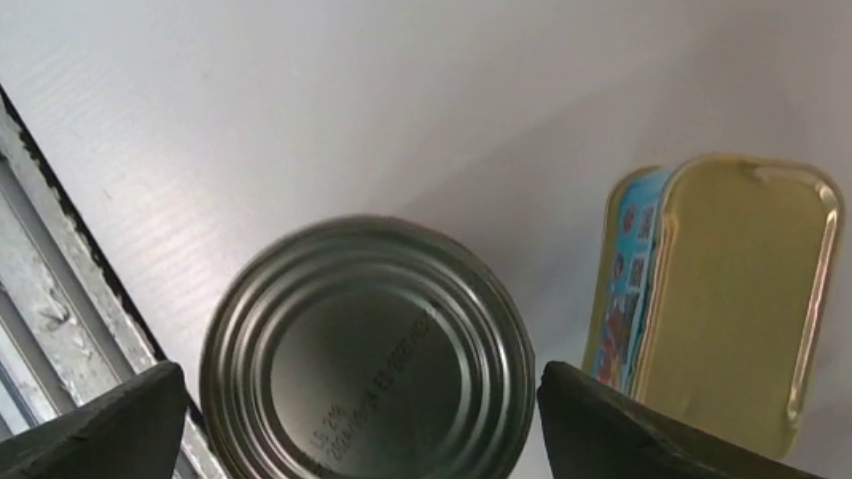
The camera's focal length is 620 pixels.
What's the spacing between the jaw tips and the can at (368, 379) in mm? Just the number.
14
